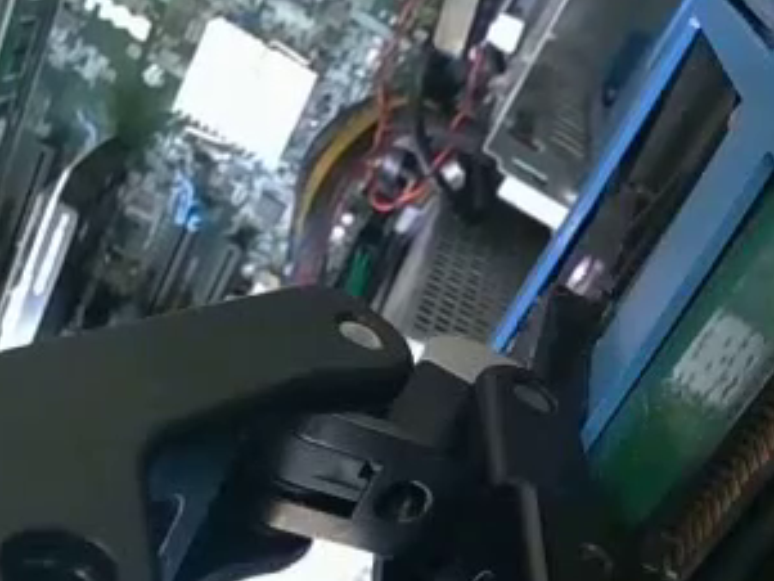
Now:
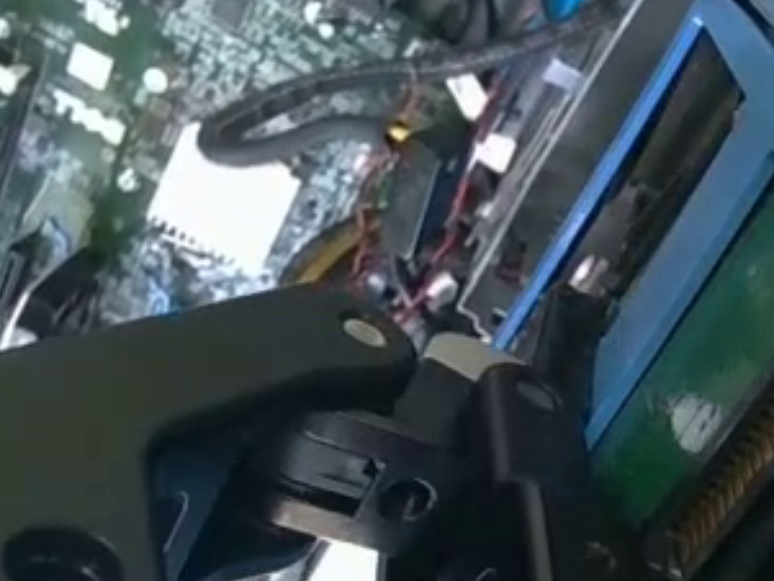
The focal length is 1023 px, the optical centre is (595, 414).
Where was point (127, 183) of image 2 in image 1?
[152, 79]
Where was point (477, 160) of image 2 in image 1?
[487, 41]
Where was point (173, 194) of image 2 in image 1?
[197, 87]
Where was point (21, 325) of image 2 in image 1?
[61, 201]
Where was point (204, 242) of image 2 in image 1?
[225, 135]
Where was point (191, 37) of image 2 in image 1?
out of view
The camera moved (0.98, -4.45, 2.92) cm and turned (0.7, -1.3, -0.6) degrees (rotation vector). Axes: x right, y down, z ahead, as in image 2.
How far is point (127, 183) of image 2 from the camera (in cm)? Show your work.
In image 1: (152, 79)
Lens distortion: small
With the camera's turn undone = (152, 79) rotated by (-0.7, 1.3, 0.6) degrees = (184, 91)
Shift in y = 91 - 183 = -92 px
Pixels from centre = 91 - 414 = -323 px
Depth = (focal length * move down - pixels from centre * move ahead) / shift = (1023 * (-4.45) - (-323) * 2.92) / (-92) = (-4552.35 - (-943.16)) / (-92) = -3609.19 / (-92) = 39.2 cm
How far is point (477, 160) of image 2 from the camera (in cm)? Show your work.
In image 1: (487, 41)
Lens distortion: small
With the camera's turn undone = (487, 41) rotated by (-0.7, 1.3, 0.6) degrees = (515, 55)
Shift in y = 55 - 160 = -105 px
Pixels from centre = 55 - 414 = -359 px
Depth = (focal length * move down - pixels from centre * move ahead) / shift = (1023 * (-4.45) - (-359) * 2.92) / (-105) = (-4552.35 - (-1048.28)) / (-105) = -3504.07 / (-105) = 33.4 cm
